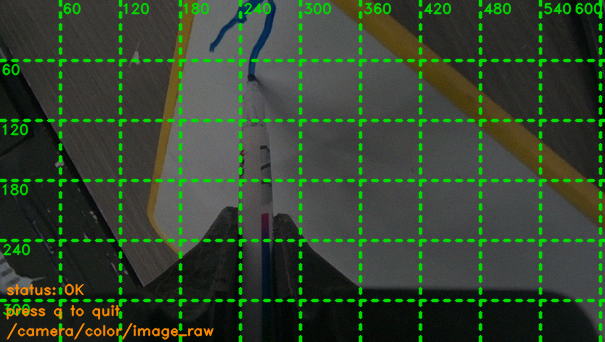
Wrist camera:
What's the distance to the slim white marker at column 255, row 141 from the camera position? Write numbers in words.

Five inches.

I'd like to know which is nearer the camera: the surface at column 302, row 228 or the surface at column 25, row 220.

The surface at column 302, row 228.

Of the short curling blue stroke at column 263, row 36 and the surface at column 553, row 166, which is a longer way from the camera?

The short curling blue stroke at column 263, row 36.

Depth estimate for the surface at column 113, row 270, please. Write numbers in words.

Fifteen inches.

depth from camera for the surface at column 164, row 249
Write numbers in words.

Fourteen inches.

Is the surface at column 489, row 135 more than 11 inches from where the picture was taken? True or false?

False.

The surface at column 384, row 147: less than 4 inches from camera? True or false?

False.

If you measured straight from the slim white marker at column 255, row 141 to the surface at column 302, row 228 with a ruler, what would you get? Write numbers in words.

Three inches.

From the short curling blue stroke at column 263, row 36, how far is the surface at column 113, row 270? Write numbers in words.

Twelve inches.

